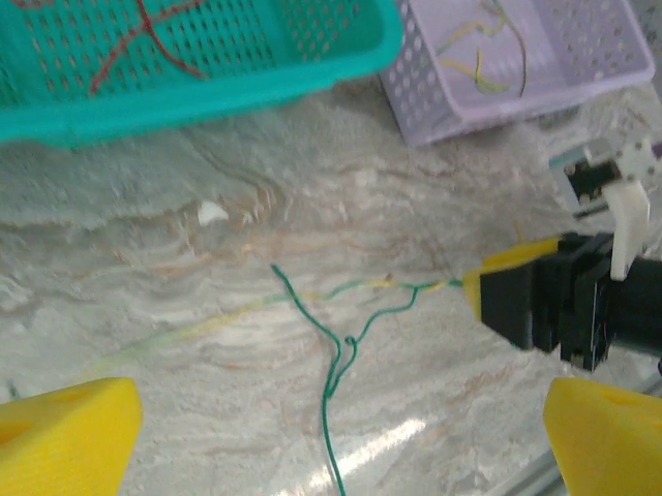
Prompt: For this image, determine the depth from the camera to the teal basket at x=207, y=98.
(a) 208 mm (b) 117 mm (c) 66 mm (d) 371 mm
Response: (a)

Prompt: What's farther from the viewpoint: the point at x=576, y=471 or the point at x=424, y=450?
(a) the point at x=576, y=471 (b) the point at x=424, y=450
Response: (b)

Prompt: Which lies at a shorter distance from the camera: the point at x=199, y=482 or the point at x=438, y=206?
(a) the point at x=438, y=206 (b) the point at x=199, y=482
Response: (b)

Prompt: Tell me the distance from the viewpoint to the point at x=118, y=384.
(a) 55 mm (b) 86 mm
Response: (b)

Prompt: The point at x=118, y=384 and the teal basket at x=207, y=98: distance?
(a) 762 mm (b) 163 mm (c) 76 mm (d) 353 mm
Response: (b)

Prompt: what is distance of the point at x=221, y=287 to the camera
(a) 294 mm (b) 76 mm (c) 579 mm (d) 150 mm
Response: (a)

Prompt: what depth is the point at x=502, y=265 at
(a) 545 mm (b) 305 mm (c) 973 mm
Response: (b)

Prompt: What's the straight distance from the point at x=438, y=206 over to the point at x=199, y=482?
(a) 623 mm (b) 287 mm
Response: (b)

